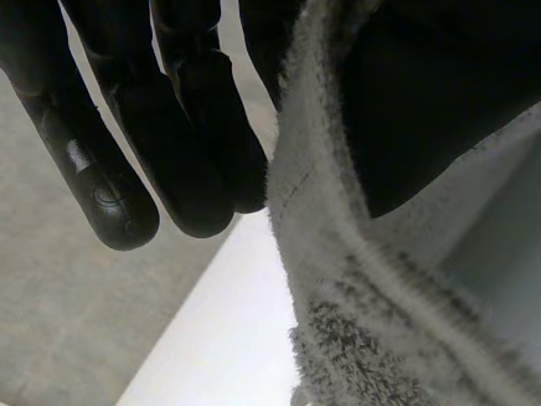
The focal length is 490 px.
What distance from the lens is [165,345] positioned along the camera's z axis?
72.6 centimetres

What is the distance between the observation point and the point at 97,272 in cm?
71.6

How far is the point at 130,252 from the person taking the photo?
28.89 inches

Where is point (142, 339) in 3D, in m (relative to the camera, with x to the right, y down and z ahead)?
(-0.203, 0.216, 0.750)

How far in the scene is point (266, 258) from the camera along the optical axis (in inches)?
26.76

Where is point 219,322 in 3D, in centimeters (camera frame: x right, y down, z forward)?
(-7.2, 16.6, 66.6)

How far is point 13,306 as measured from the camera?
0.675m

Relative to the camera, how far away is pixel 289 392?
50.6 centimetres

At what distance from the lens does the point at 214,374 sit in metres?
0.603

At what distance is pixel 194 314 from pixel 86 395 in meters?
0.214

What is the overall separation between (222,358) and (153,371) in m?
0.159

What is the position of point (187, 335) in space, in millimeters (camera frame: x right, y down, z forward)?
(-121, 195, 699)

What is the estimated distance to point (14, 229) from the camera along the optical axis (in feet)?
2.194

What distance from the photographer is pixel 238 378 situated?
568mm
